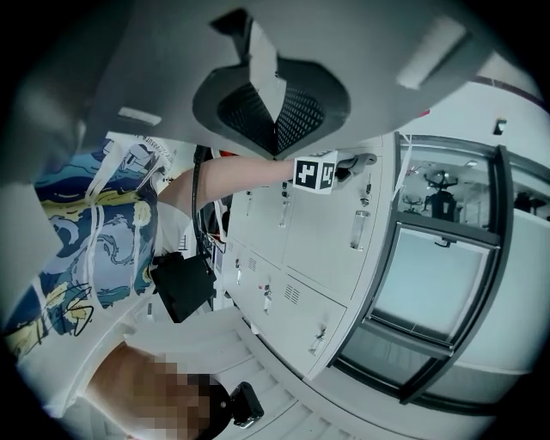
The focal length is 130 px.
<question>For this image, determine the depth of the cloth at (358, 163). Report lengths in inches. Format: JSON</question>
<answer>{"estimate_in": 11.0}</answer>
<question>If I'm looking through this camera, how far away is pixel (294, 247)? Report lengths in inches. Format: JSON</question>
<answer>{"estimate_in": 18.6}</answer>
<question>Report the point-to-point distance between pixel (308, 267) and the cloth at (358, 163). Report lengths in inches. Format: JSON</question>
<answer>{"estimate_in": 13.9}</answer>
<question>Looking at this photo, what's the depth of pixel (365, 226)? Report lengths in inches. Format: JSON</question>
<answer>{"estimate_in": 12.2}</answer>
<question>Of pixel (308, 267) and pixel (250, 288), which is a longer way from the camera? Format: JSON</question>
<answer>{"estimate": "pixel (250, 288)"}</answer>
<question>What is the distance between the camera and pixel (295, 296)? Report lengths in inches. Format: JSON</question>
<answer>{"estimate_in": 17.7}</answer>
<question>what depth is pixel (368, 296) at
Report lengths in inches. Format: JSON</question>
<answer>{"estimate_in": 11.2}</answer>
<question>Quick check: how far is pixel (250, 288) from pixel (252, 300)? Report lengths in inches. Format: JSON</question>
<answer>{"estimate_in": 2.7}</answer>
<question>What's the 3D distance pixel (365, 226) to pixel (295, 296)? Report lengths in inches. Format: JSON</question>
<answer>{"estimate_in": 13.7}</answer>
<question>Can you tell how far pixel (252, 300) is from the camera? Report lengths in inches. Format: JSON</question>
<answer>{"estimate_in": 25.1}</answer>
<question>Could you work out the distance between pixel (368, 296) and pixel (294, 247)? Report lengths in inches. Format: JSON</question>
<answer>{"estimate_in": 11.3}</answer>
